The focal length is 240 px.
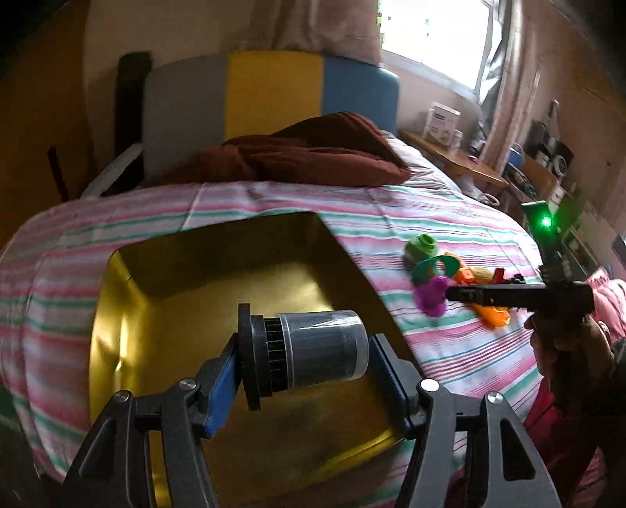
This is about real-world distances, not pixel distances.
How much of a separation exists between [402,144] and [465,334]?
2.572ft

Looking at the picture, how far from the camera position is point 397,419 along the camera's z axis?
2.67 inches

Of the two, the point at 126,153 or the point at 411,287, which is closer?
the point at 411,287

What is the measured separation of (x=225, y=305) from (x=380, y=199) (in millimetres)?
386

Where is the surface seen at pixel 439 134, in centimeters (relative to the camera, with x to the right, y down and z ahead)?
(70.7, -74.7, 99.6)

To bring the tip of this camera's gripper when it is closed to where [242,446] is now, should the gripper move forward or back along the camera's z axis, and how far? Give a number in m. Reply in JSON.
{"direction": "forward", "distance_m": 0.035}

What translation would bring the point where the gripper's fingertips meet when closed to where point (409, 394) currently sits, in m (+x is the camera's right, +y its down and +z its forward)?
(0.035, 0.006, -0.061)

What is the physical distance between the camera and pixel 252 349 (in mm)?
104

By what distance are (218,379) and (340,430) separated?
15.9 centimetres

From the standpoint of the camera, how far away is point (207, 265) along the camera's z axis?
296 mm

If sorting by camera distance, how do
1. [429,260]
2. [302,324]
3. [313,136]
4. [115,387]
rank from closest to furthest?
1. [302,324]
2. [115,387]
3. [429,260]
4. [313,136]

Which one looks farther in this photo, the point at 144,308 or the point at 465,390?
the point at 144,308

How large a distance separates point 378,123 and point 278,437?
113.6 centimetres

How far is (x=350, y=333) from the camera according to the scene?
0.402 ft

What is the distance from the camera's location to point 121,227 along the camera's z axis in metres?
0.337

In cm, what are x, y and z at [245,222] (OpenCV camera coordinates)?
(-7.7, -6.3, 28.7)

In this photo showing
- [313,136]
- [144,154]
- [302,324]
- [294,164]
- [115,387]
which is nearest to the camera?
[302,324]

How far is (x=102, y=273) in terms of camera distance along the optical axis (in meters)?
0.266

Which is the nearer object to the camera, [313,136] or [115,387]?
[115,387]

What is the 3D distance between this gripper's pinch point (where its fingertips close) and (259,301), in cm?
15.1

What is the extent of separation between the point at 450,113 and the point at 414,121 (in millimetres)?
295

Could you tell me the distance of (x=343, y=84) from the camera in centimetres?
76.5

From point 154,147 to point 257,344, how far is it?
1050 mm

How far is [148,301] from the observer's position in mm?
253

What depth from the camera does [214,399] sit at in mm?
70

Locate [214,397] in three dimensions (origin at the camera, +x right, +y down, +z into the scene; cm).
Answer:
(-3.2, 4.3, 7.0)

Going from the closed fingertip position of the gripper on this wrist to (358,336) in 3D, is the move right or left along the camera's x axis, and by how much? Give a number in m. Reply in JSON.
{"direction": "right", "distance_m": 0.027}
